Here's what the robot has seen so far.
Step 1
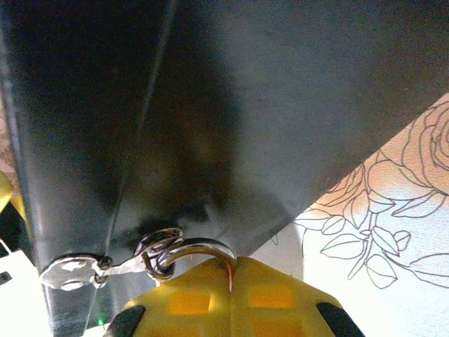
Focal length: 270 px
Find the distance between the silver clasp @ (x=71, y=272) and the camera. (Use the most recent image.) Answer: Approx. 6.8 centimetres.
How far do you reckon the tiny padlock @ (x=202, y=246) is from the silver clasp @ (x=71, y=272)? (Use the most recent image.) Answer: Approx. 3.5 centimetres.
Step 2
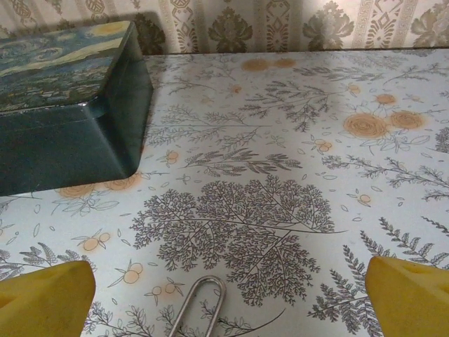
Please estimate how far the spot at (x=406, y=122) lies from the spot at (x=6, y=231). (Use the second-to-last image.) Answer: Approx. 27.9 centimetres.
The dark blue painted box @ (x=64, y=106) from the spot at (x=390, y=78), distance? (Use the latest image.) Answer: Approx. 34.7 centimetres.
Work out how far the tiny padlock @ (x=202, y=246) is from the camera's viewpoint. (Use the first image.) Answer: Approx. 8.2 centimetres.
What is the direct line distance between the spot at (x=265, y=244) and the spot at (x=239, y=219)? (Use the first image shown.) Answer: Approx. 3.7 centimetres.
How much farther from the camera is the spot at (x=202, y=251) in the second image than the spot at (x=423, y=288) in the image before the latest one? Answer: 12.7 centimetres.
